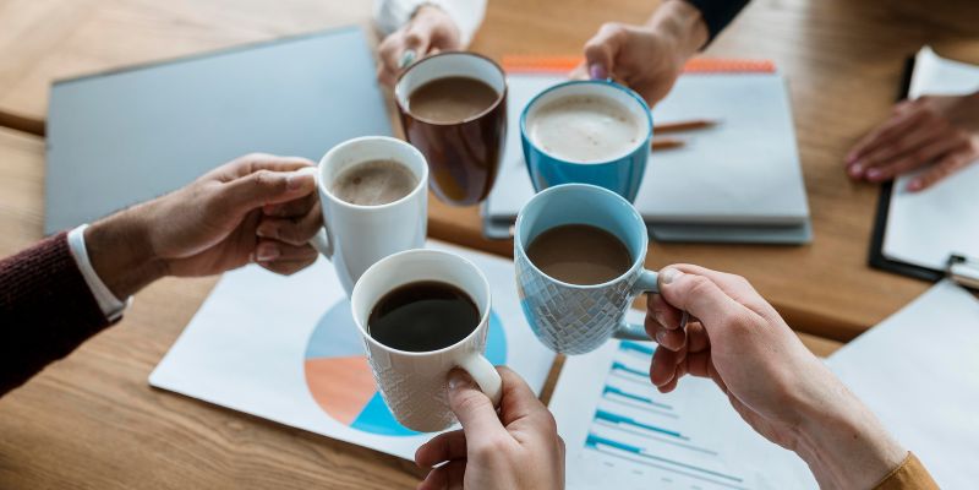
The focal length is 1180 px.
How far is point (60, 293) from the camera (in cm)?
84.6
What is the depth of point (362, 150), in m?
0.826
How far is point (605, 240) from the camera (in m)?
0.788
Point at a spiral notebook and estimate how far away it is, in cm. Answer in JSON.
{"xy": [695, 173], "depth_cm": 95.7}
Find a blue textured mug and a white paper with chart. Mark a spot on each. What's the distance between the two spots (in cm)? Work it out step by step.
Blue textured mug: pixel (578, 301), depth ≈ 72.6 cm
White paper with chart: pixel (318, 353), depth ≈ 86.5 cm
Gap across the image ≈ 18.6 cm
Depth gap = 86.5 - 72.6 = 13.9 cm
Straight-line distance = √(gap across the image² + depth gap²) = √(18.6² + 13.9²) = 23.2 cm
